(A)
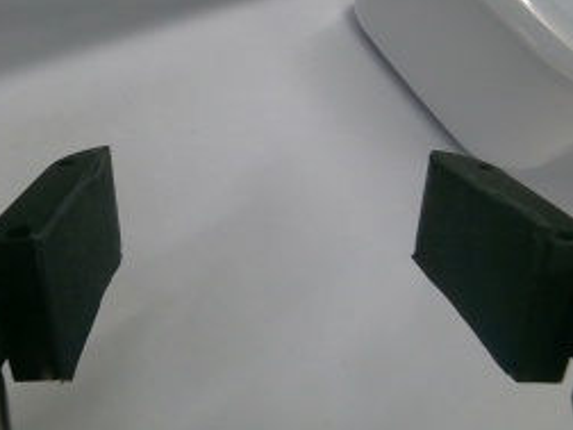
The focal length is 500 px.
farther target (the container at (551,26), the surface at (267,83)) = the surface at (267,83)
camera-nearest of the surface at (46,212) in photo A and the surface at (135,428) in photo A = the surface at (46,212) in photo A
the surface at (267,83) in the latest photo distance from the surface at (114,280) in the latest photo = 10.4 centimeters
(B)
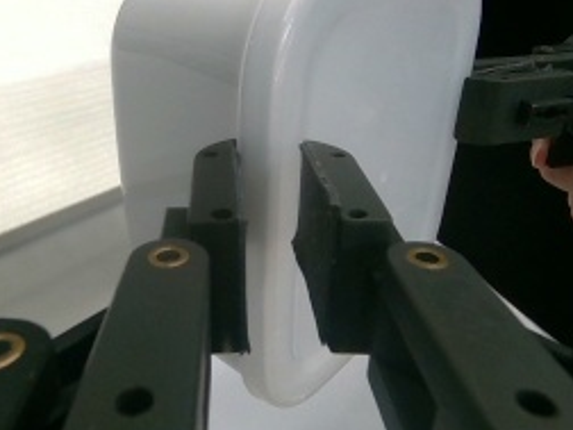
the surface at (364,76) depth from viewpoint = 15.6 centimeters
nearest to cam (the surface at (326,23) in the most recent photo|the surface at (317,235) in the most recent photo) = the surface at (317,235) in the most recent photo
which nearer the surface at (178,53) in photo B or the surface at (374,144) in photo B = the surface at (178,53) in photo B
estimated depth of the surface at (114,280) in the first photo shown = 14.6 centimeters
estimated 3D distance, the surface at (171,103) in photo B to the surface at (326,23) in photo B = 5.0 centimeters
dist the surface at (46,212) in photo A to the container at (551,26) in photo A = 15.8 centimeters
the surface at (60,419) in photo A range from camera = 12.4 centimeters
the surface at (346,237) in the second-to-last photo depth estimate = 18.0 centimeters
